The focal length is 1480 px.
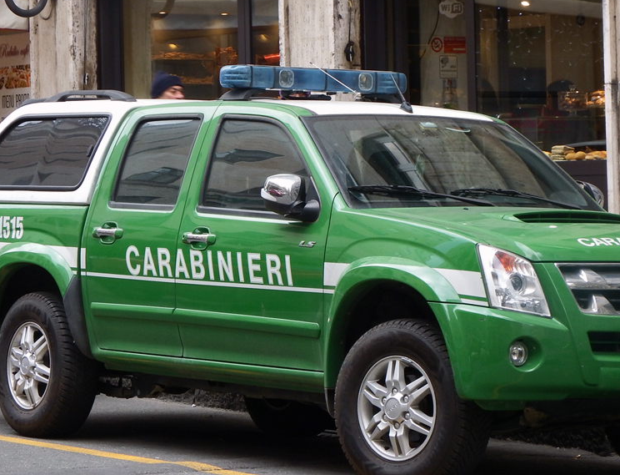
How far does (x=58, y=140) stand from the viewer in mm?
8603

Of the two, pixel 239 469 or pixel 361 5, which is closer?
pixel 239 469

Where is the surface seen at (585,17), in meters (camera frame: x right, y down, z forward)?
(2.28, -1.83, 12.18)

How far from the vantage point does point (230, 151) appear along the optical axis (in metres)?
7.59

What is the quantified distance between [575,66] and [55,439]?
5.96m

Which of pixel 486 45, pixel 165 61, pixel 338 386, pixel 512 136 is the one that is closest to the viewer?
pixel 338 386

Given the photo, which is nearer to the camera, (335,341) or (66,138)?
(335,341)

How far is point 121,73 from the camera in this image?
56.1ft

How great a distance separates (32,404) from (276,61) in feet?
24.1

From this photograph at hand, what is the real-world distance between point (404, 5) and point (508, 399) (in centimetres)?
823

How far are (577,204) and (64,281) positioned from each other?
2.81m

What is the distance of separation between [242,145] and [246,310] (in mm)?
890

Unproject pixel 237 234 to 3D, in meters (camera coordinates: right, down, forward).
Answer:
(-0.36, -0.01, 7.27)

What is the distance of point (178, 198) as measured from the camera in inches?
302

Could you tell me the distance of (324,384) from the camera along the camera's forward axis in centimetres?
690

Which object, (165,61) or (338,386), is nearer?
(338,386)

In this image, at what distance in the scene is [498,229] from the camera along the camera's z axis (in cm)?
641

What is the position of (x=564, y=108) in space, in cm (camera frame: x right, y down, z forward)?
(215, -108, 1242)

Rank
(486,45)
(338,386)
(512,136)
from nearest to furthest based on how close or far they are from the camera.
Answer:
(338,386) < (512,136) < (486,45)

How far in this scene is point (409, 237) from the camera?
21.4 feet

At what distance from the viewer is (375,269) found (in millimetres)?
6543

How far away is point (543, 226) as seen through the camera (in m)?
6.57

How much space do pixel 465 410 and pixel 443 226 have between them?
0.81 metres
